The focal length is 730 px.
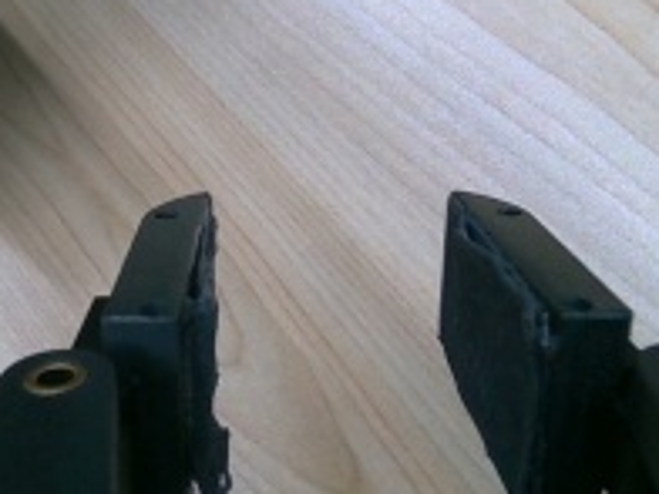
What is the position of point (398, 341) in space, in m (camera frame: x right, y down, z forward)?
(0.015, 0.021, 0.164)

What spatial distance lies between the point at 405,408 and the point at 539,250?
82 millimetres

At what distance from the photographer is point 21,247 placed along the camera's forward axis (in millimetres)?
168

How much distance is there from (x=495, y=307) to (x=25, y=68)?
0.142 meters

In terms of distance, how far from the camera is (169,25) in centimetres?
18.0

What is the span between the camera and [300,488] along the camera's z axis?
6.19 inches

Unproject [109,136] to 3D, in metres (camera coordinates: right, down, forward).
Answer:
(-0.054, -0.027, 0.174)

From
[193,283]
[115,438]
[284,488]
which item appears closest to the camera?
[115,438]

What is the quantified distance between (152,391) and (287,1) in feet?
0.435

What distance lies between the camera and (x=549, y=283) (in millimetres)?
79

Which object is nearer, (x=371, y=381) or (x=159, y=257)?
(x=159, y=257)

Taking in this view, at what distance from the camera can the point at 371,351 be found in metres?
0.163

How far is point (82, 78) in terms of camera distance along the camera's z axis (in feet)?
0.581

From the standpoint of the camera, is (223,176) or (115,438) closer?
(115,438)

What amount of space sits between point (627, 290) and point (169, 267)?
0.118 metres

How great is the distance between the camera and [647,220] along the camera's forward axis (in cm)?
17.0

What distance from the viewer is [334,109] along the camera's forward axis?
17.5cm

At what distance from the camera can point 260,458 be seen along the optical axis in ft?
0.520

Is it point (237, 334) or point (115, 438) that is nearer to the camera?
point (115, 438)

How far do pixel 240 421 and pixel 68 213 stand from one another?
0.209 feet

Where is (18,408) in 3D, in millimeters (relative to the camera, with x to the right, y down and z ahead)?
(-28, 14, 63)

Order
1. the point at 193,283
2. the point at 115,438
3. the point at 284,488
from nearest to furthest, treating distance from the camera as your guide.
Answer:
the point at 115,438
the point at 193,283
the point at 284,488
